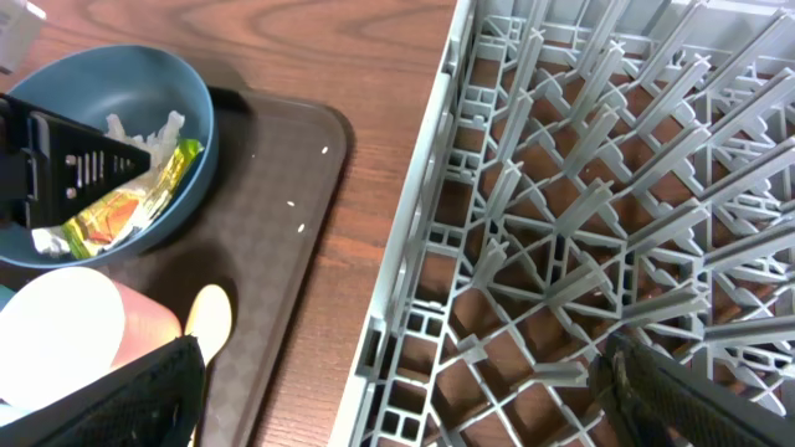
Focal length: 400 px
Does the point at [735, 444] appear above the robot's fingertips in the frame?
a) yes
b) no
b)
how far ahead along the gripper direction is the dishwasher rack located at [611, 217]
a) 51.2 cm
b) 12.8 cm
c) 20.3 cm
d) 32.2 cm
c)
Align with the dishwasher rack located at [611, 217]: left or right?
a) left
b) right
b)
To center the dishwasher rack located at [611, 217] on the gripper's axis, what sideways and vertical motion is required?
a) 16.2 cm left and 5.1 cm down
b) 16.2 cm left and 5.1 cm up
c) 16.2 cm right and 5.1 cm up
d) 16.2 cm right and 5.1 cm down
d)
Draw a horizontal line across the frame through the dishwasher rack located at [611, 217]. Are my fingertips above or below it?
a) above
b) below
b)
